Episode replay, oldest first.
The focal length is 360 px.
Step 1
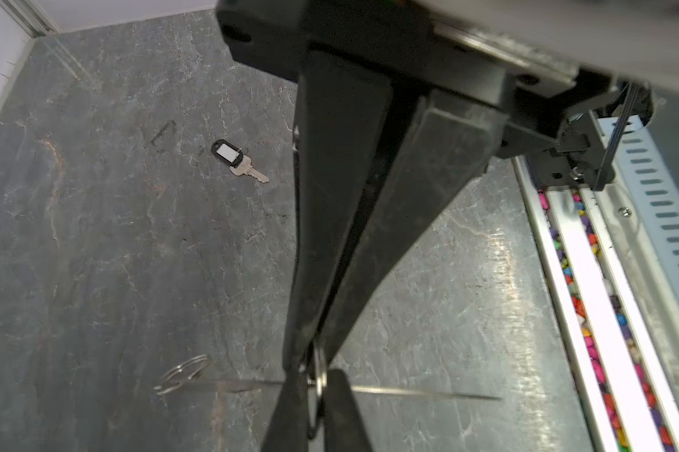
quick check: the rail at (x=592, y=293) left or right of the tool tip right
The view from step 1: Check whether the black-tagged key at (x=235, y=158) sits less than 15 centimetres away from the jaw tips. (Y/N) N
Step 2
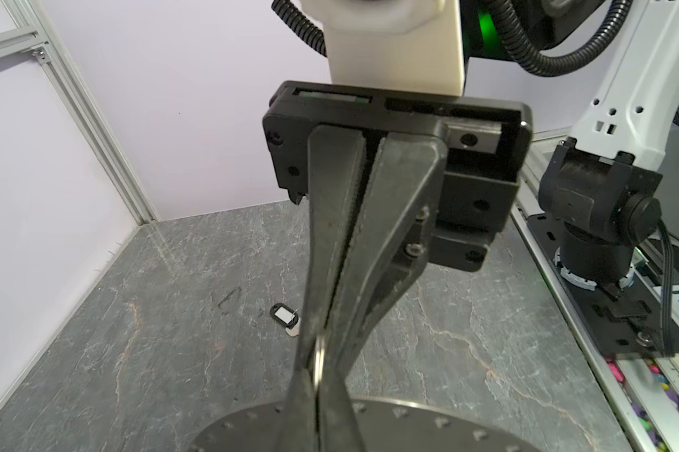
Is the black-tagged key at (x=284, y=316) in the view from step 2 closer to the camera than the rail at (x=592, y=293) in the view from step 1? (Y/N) N
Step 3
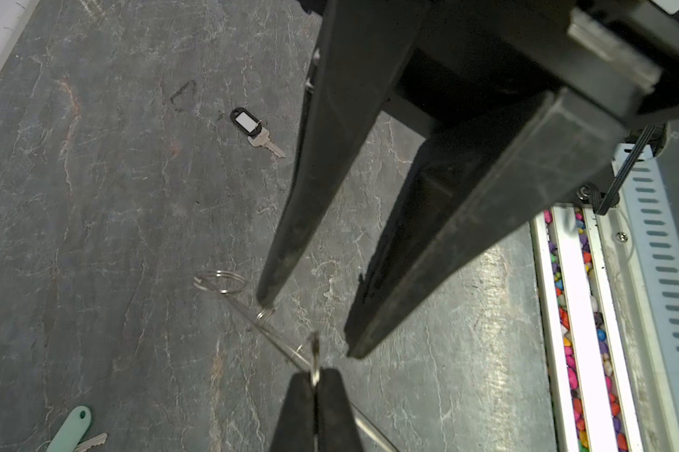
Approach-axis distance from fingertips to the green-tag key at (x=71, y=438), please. 13.5 centimetres
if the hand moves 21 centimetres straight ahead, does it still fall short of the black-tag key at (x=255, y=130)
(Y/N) Y
